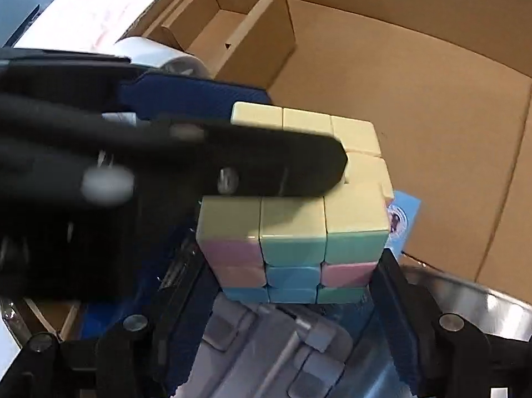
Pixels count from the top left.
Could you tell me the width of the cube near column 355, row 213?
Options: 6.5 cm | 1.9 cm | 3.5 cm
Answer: 1.9 cm
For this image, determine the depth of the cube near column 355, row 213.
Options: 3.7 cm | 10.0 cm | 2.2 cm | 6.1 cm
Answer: 10.0 cm
